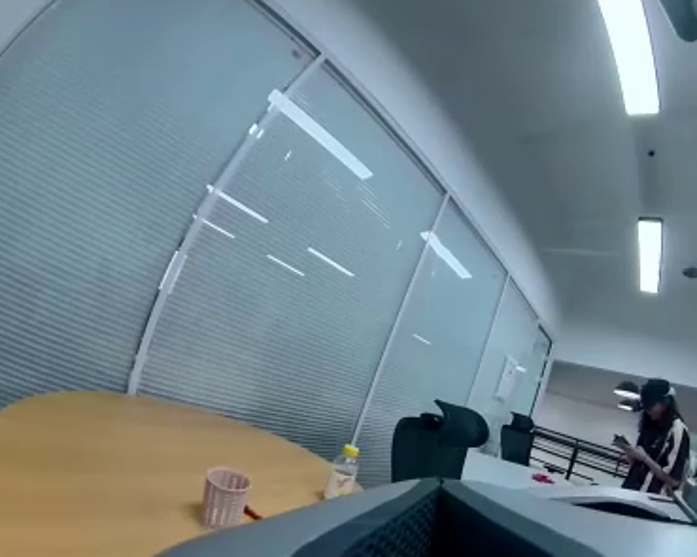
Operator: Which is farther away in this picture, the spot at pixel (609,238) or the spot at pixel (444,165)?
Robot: the spot at pixel (609,238)
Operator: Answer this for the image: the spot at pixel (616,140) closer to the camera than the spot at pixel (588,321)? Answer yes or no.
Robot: yes
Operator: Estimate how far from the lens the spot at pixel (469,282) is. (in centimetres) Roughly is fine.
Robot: 203 cm
